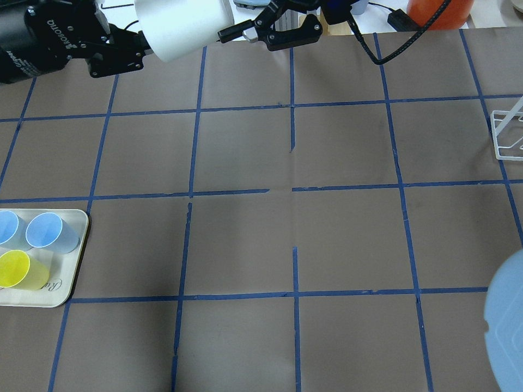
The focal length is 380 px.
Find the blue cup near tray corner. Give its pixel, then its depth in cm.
(47, 230), 83.1 cm
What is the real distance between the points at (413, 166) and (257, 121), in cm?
39.8
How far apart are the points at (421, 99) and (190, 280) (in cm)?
70.8
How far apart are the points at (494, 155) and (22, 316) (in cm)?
110.3
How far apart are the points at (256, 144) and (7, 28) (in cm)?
63.3
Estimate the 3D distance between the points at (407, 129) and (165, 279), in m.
0.663
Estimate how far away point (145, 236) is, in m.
0.861
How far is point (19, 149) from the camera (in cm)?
98.0
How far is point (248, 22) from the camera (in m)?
0.396
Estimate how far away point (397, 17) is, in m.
1.165
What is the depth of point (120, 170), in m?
0.937
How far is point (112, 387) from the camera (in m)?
0.734
